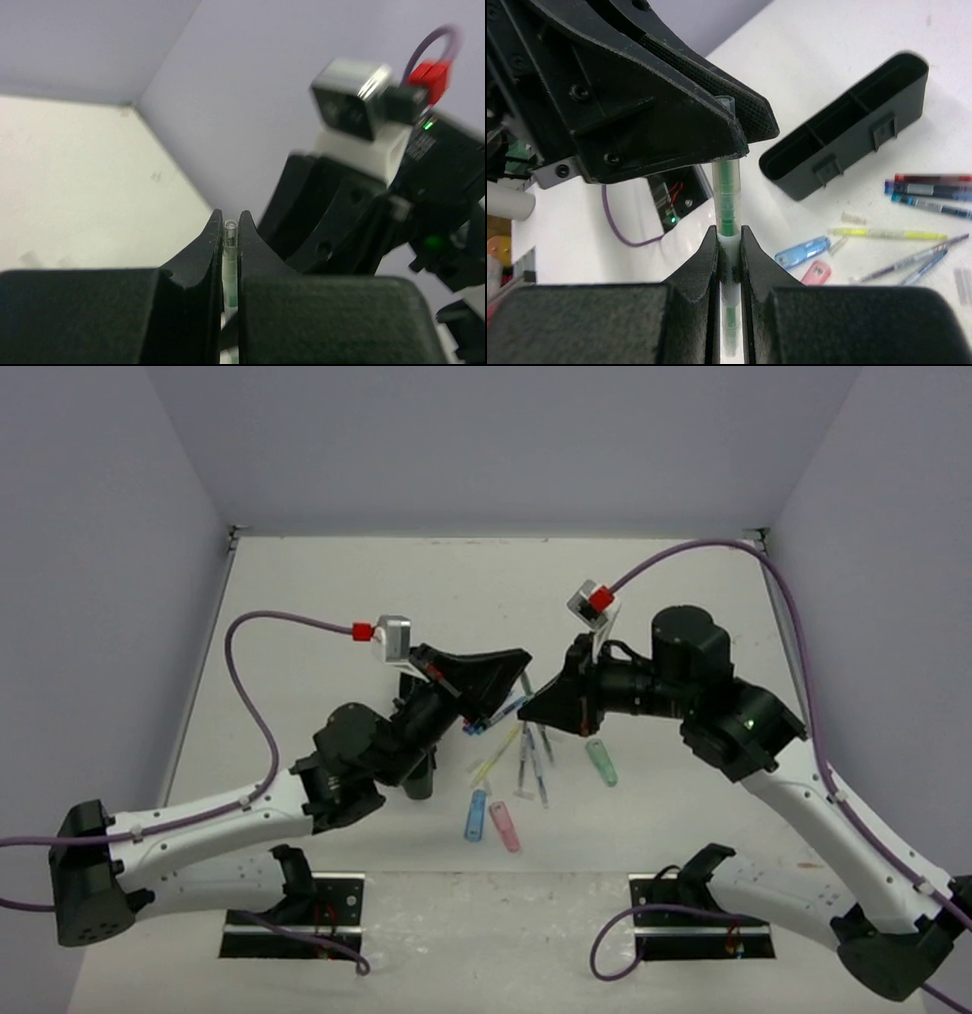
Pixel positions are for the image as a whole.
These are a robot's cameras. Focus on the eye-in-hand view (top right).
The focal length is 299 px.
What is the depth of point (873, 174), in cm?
43.6
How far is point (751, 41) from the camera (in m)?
0.654
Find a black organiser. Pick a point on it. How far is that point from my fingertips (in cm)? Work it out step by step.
Where the fingertips would meet: at (732, 222), depth ~ 14.9 cm
Black organiser: at (850, 129), depth ~ 37.1 cm
Ahead = object depth - fingertip depth = 37.1 - 14.9 = 22.2 cm
Right of the fingertips ~ 14.6 cm
Down from the fingertips ~ -9.0 cm
Distance = sqrt(ahead**2 + right**2 + down**2) = sqrt(22.2**2 + 14.6**2 + (-9.0)**2) = 28.1 cm
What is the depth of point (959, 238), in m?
0.359
